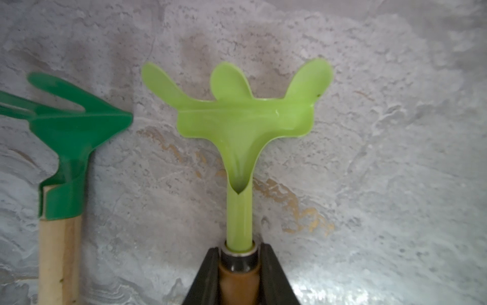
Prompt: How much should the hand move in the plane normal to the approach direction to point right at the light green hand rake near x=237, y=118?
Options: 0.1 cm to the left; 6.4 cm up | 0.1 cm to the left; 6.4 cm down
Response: 0.1 cm to the left; 6.4 cm up

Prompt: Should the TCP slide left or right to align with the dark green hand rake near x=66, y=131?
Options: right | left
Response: left

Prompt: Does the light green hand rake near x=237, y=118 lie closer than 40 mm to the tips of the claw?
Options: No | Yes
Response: No

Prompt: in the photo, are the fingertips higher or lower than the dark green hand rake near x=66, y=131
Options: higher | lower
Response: lower

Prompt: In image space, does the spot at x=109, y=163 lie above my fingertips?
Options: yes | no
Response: yes

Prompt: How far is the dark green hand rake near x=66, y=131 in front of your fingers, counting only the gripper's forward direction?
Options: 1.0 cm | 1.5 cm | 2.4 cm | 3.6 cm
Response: 3.6 cm

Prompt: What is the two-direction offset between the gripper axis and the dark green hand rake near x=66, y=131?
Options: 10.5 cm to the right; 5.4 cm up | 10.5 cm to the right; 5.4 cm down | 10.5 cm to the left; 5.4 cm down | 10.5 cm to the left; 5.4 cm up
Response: 10.5 cm to the left; 5.4 cm up

